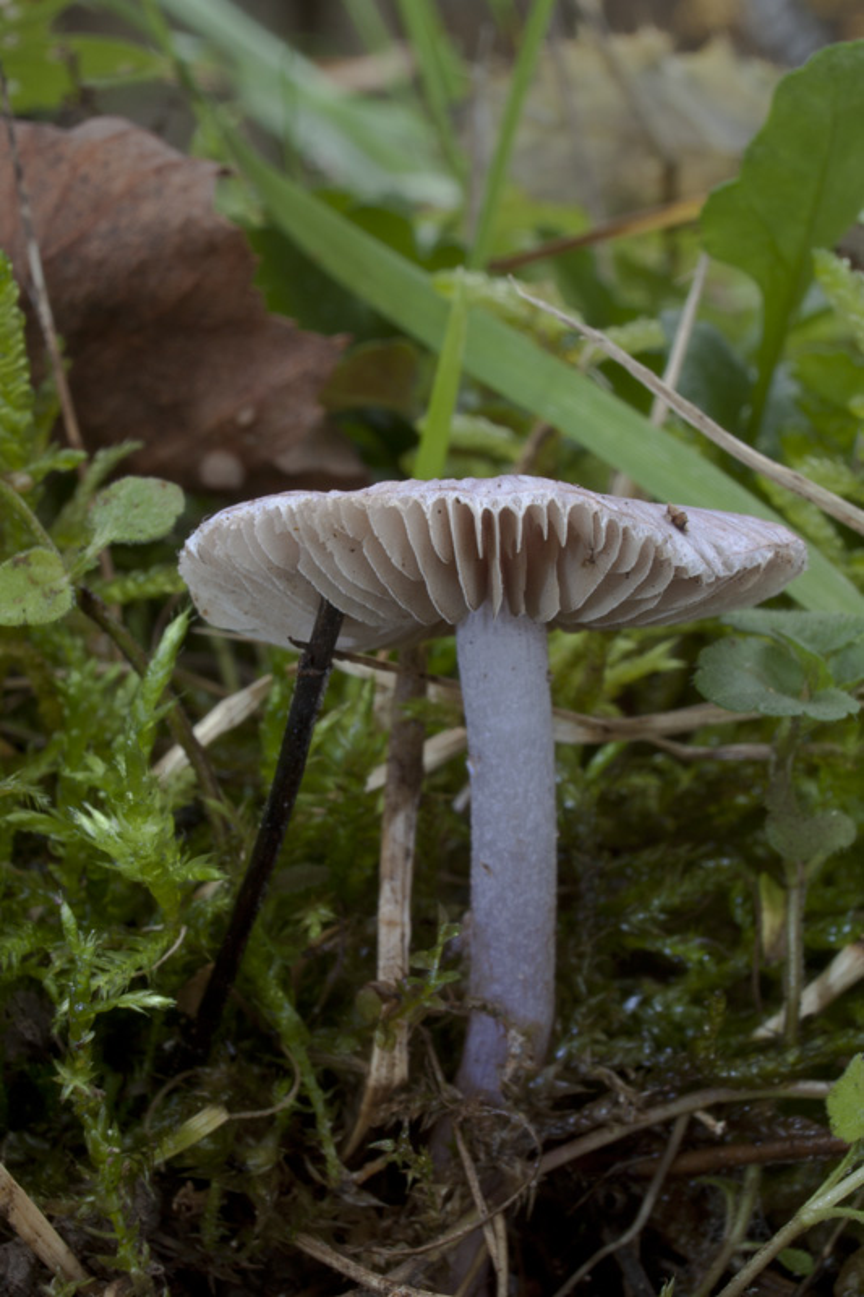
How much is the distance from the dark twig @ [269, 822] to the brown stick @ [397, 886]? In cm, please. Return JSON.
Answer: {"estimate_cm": 1}
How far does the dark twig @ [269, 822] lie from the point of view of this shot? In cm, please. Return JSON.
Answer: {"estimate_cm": 7}
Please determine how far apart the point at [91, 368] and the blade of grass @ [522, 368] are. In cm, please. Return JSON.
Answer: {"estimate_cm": 3}
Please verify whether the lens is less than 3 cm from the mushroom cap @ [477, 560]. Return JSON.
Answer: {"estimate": false}
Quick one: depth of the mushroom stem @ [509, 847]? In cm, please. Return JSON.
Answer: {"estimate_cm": 7}
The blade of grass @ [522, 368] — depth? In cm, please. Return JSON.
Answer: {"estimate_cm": 9}
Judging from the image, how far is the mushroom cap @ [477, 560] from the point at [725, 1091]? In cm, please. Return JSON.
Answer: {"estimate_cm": 3}
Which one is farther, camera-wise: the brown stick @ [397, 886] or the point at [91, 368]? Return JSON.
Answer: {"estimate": "point at [91, 368]"}
